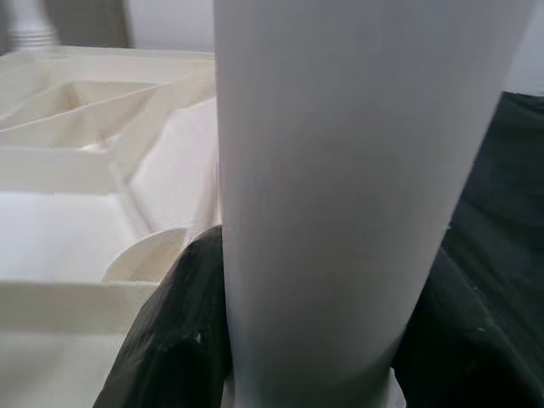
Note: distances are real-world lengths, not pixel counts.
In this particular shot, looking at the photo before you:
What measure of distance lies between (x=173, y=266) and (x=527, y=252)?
25.7 cm

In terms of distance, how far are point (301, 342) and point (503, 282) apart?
20.4 centimetres

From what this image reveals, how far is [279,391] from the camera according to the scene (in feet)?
0.203

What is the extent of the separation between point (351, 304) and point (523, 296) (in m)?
0.201

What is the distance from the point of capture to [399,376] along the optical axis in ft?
0.208

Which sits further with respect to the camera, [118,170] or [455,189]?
[118,170]

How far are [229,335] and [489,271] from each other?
0.210 metres

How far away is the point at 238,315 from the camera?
0.060 metres

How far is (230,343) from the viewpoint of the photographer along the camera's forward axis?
65 mm

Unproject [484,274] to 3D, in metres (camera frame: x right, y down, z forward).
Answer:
(0.133, 0.046, 0.211)

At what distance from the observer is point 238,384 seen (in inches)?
2.60

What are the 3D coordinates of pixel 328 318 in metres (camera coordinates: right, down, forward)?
(0.009, 0.019, 0.054)

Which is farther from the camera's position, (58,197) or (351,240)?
(58,197)

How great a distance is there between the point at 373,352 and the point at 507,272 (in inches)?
8.09

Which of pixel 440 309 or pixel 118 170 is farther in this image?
pixel 118 170

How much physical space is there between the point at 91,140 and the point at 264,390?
1.028 ft

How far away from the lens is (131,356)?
55 mm

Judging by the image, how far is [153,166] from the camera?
0.293m

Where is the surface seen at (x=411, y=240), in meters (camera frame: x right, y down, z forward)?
(0.021, 0.006, 0.052)

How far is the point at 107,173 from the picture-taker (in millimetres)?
249

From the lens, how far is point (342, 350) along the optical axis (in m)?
0.057
